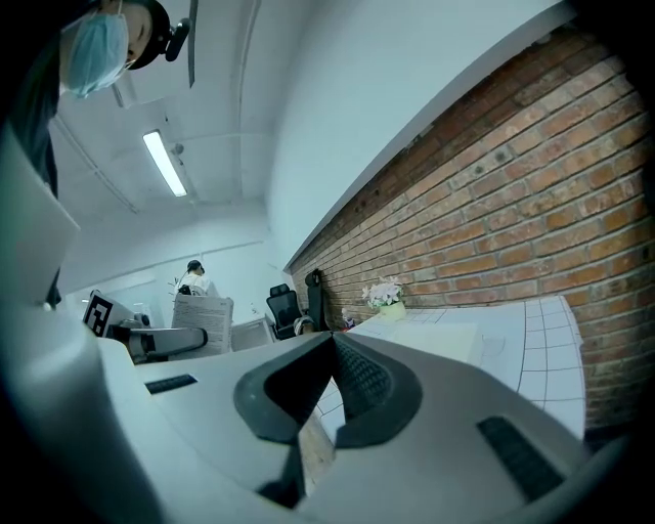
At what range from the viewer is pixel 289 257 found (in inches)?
86.08

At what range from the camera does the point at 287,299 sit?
2.66 m

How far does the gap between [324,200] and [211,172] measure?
2.47 metres

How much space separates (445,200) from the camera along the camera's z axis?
1.567 feet

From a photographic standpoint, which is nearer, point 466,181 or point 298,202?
point 466,181

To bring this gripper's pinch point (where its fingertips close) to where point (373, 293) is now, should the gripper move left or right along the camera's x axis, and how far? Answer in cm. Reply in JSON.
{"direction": "right", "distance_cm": 20.7}

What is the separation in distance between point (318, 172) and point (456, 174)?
0.81 metres

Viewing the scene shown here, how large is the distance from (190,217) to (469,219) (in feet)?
13.38

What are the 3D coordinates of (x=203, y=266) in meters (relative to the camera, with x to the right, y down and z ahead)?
(-2.436, 0.148, 2.492)

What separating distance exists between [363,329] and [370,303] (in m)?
0.13

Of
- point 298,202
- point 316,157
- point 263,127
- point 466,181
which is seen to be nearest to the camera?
point 466,181

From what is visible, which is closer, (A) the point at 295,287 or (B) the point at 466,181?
(B) the point at 466,181

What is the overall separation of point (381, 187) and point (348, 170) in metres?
0.19

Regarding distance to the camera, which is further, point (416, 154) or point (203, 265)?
point (203, 265)

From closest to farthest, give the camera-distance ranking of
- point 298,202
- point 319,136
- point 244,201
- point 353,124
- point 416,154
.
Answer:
point 416,154 → point 353,124 → point 319,136 → point 298,202 → point 244,201

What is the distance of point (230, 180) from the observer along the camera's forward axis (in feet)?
7.88

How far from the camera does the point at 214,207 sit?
2.80 meters

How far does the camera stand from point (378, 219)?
2.636 ft

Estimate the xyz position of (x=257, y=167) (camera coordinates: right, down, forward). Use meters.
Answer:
(-1.259, -1.594, 2.321)

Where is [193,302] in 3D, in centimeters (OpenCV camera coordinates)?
(-19.7, 6.3, 17.8)

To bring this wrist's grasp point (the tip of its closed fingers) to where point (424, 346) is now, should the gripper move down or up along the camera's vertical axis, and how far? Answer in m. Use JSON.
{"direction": "down", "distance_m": 0.146}

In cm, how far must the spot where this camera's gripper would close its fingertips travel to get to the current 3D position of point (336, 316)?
157.1

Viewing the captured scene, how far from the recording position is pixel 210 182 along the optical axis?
87.68 inches

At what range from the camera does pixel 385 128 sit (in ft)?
1.51

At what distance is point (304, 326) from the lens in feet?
4.66

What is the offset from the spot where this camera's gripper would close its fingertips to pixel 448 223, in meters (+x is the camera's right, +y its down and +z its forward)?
(0.453, -0.186, 0.384)

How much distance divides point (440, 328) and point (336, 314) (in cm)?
131.5
